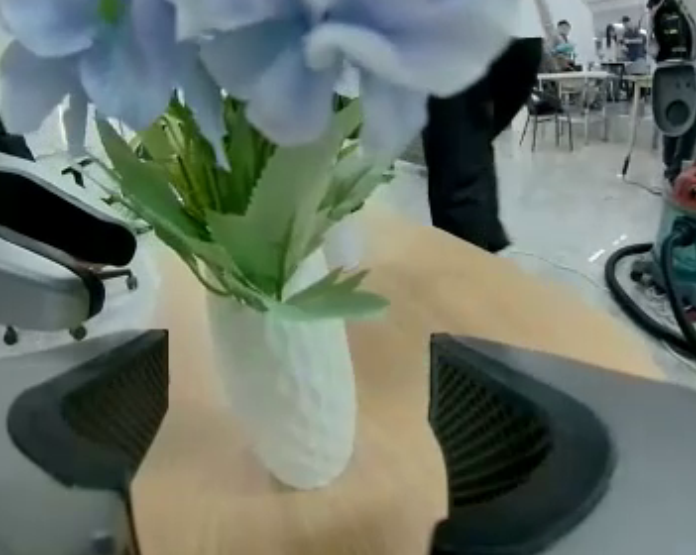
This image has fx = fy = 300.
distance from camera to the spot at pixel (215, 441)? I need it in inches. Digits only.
9.9

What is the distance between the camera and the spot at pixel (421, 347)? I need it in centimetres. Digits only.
32.9

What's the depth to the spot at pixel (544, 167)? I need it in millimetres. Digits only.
2273

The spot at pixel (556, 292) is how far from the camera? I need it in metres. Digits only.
0.363

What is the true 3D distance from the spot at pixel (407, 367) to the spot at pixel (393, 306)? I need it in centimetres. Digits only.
9.6

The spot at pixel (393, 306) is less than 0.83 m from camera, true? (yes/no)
yes

